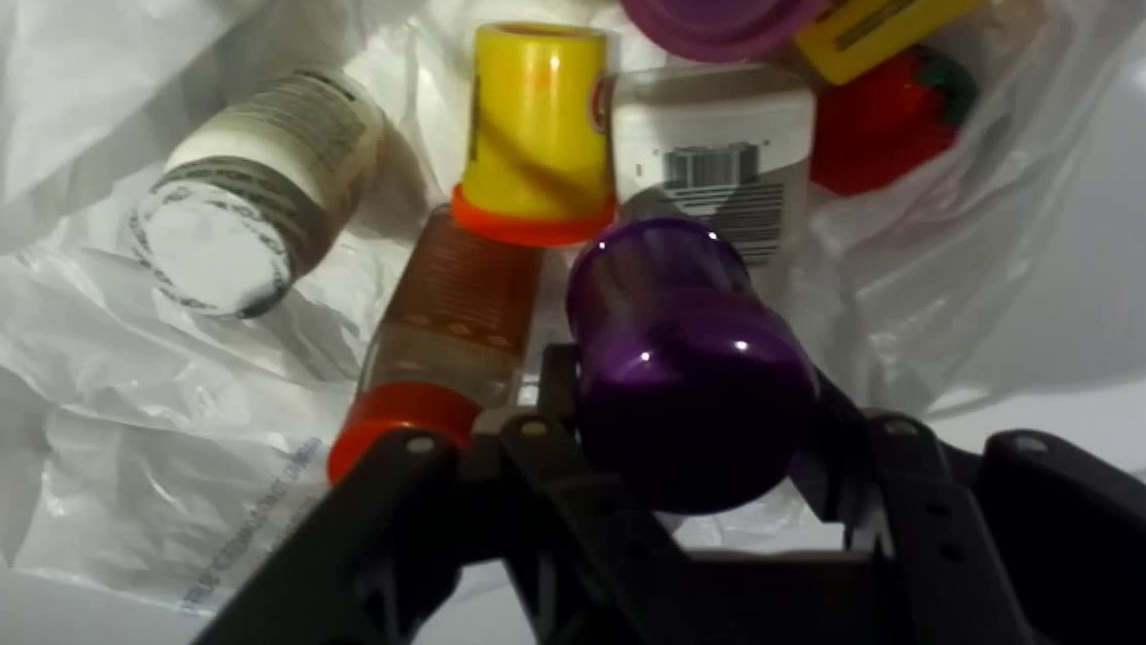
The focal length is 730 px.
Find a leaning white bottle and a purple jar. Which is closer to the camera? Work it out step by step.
Leaning white bottle: pixel (267, 186), depth ≈ 18.0 cm
Purple jar: pixel (686, 375), depth ≈ 12.5 cm
Depths: 12.5 < 18.0
Closer to the camera: purple jar
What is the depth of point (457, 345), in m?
0.200
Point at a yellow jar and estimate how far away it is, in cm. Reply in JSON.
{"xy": [537, 125], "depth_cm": 20.3}
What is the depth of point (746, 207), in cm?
21.5
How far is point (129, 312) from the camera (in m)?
0.232
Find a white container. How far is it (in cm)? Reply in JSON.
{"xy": [712, 129], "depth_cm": 20.3}
